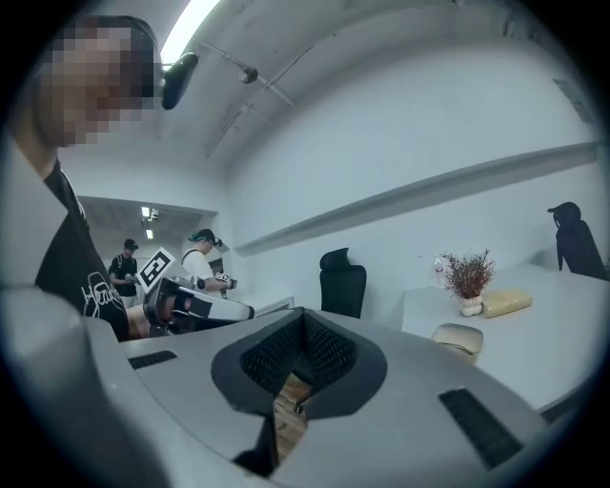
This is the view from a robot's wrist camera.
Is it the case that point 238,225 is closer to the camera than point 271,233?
no
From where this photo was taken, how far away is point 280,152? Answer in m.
1.53 m
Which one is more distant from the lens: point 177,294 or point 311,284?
point 311,284
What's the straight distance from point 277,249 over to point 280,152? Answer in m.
1.17 m
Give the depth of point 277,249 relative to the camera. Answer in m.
1.75 m
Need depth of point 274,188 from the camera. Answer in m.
1.57 m
